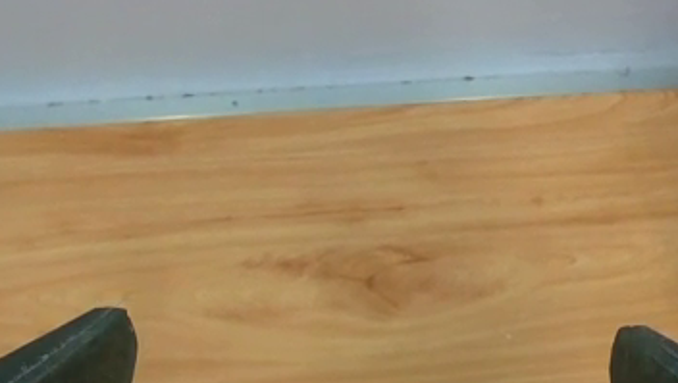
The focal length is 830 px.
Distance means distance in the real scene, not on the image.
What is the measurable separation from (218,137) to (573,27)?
0.293 metres

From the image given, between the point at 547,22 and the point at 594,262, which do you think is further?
the point at 547,22

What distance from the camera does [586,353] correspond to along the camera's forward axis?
0.553 m

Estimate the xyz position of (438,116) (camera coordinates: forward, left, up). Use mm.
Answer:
(658, -79, 59)

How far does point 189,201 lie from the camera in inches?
24.07

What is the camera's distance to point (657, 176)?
63.2 centimetres

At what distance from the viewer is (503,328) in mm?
562

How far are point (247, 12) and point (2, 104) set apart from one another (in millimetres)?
212

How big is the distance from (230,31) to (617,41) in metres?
0.315

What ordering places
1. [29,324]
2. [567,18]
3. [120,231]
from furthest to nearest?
[567,18] → [120,231] → [29,324]

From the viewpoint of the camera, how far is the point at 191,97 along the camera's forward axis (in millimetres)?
676

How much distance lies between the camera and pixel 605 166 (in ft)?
2.089

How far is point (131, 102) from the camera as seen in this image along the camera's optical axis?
2.196 feet

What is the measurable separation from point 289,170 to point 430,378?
190mm

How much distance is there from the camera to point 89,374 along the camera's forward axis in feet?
0.424

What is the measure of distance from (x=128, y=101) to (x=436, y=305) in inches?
11.60

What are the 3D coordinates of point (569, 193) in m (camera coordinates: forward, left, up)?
(0.623, -0.174, -0.002)

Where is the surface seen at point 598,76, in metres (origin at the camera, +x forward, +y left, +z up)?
(0.693, -0.217, 0.096)

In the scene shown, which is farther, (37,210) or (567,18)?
(567,18)

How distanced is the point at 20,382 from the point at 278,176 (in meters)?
0.518

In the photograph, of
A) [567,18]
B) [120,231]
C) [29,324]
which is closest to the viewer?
[29,324]

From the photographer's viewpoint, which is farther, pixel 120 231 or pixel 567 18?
pixel 567 18

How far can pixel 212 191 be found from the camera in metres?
0.616
